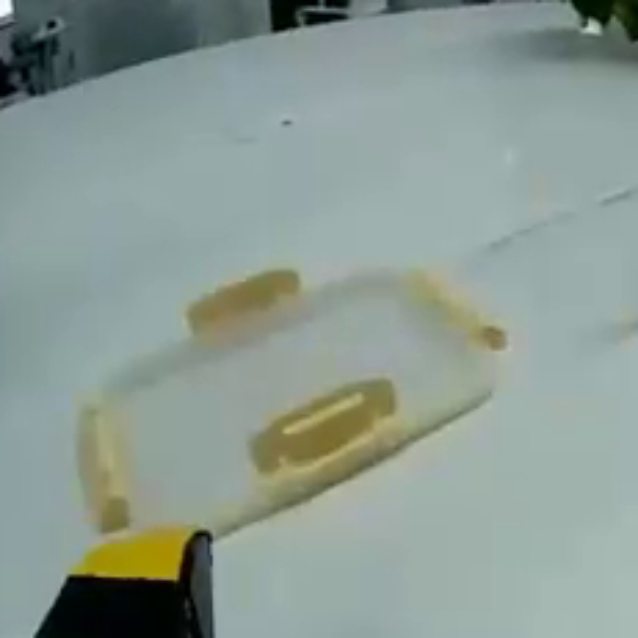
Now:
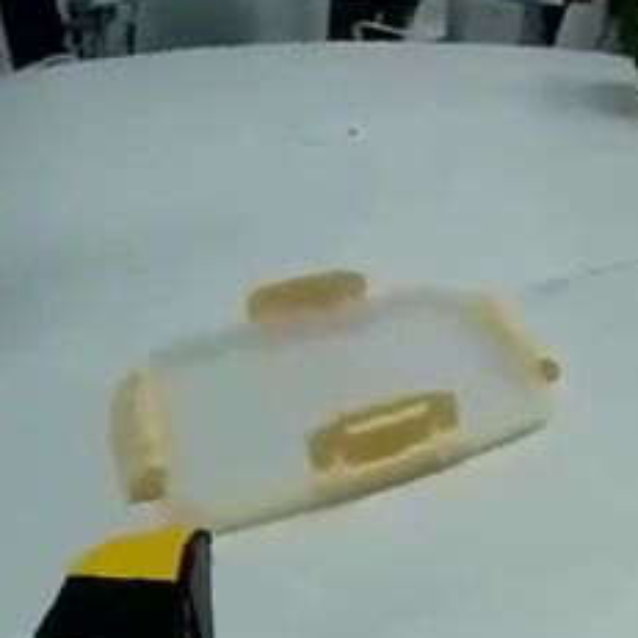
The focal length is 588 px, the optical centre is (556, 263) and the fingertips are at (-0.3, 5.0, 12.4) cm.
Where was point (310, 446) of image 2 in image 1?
[254, 452]
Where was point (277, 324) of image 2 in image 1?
[218, 333]
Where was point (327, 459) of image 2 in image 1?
[272, 463]
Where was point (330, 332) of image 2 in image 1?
[270, 333]
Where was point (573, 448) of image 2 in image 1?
[525, 414]
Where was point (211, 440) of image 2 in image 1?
[164, 461]
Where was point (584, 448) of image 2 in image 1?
[536, 413]
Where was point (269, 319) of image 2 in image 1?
[210, 329]
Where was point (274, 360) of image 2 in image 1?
[218, 370]
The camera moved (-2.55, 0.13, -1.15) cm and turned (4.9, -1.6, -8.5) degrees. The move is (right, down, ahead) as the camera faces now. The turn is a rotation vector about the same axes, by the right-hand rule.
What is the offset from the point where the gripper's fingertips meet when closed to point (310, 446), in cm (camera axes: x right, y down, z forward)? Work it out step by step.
In image 1: (254, 452)
Lens distortion: too large to triangulate
Depth ≈ 18.7 cm
Right of the camera ≈ -8.7 cm
Down from the camera ≈ 6.4 cm
From the fingertips = (right, down, depth) − fingertips = (-8.7, 6.4, 18.7) − (-0.3, 5.0, 12.4) = (-8.4, 1.4, 6.3) cm
Is that point where the fingertips would close? no
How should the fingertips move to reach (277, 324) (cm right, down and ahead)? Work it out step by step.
In image 1: (218, 333)
Lens distortion: too large to triangulate
Depth ≈ 26.5 cm
Right of the camera ≈ -13.7 cm
Down from the camera ≈ 3.0 cm
From the fingertips = (right, down, depth) − fingertips = (-13.7, 3.0, 26.5) − (-0.3, 5.0, 12.4) = (-13.4, -2.0, 14.1) cm
Is that point where the fingertips would close? no
